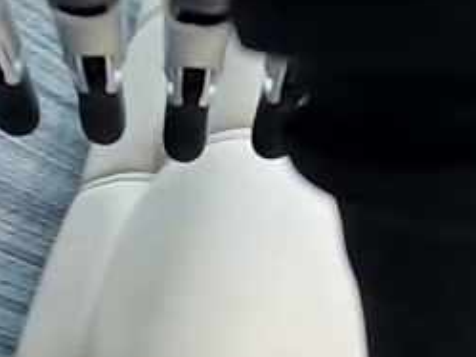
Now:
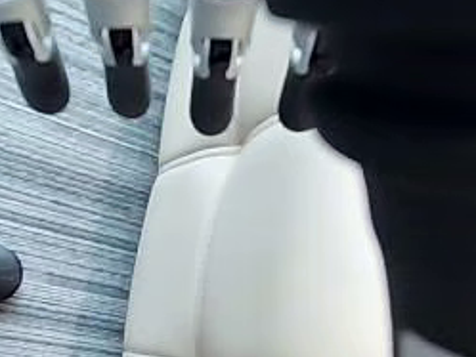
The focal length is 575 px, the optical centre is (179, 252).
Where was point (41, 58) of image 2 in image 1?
moved
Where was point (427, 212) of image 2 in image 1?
on the gripper
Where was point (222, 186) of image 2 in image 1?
[130, 211]
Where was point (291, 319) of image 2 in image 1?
[168, 351]
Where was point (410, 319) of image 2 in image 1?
on the gripper
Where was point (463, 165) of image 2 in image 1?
on the gripper
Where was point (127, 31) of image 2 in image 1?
moved
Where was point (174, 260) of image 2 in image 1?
[76, 280]
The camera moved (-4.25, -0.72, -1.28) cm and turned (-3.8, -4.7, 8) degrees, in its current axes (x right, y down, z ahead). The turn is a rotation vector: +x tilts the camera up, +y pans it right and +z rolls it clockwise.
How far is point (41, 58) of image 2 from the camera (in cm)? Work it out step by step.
Match in image 1: it moved, so can't triangulate
Estimated depth ≈ 14.3 cm
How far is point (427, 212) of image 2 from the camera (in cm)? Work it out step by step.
Match in image 1: it moves with the camera, so can't triangulate
Estimated depth ≈ 5.7 cm
